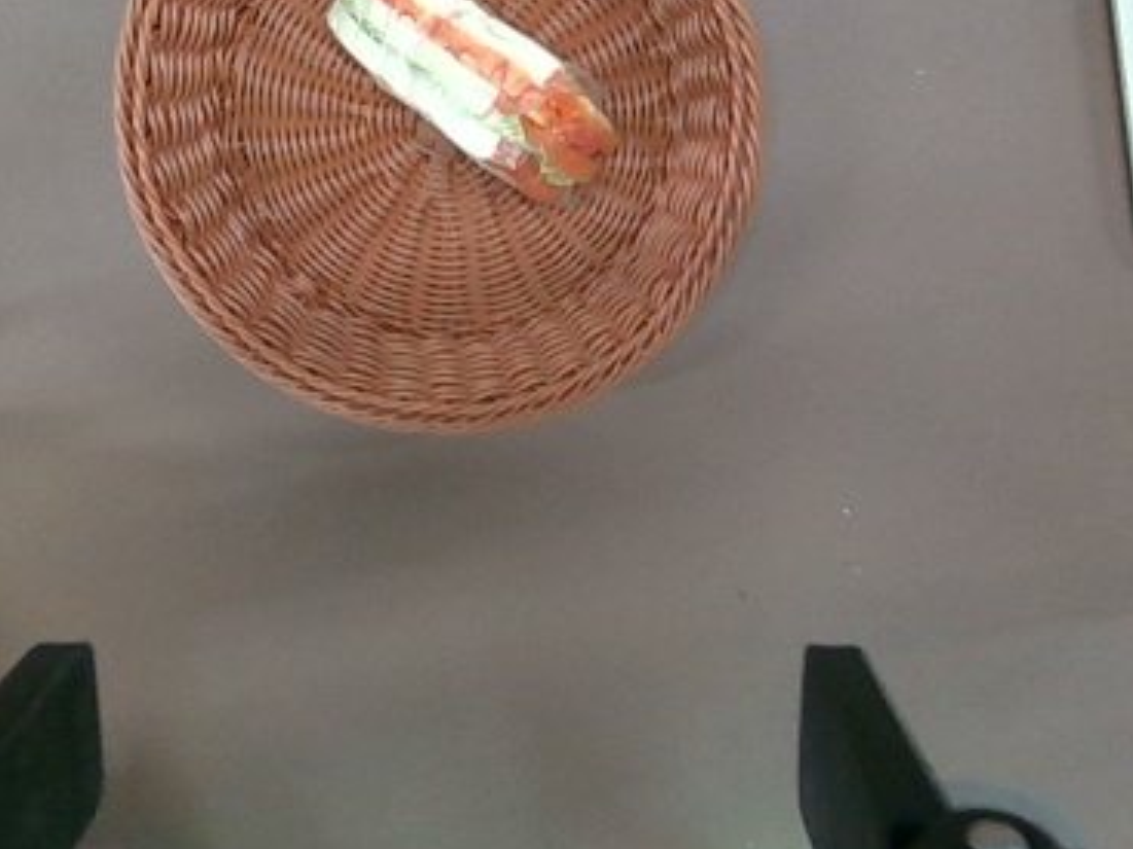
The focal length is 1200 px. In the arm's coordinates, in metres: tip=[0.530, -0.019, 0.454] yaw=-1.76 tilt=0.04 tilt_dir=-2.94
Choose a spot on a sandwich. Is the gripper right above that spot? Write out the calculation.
Sandwich: pixel (467, 78)
Spot straight below the gripper: (506, 211)
Error right in the picture ≈ -0.013 m
Error up in the picture ≈ 0.069 m
Picture right, in the arm's axes = (cos(yaw), sin(yaw)) = (cos(-1.76), sin(-1.76)) = (-0.188, -0.982)
Picture up, in the arm's axes = (-sin(yaw), cos(yaw)) = (0.982, -0.188)
Move = error right * picture right + error up * picture up = -0.013 * (-0.188, -0.982) + 0.069 * (0.982, -0.188) = (0.070, 0.000) m
New position = tip + move = (0.530, -0.019) + (0.070, 0.000) = (0.600, -0.019) m
Length of the move = sqrt(0.070^2 + 0.000^2) = 0.070 m
Lined up (within 0.02 m)? 0.070 >= 0.02, so no
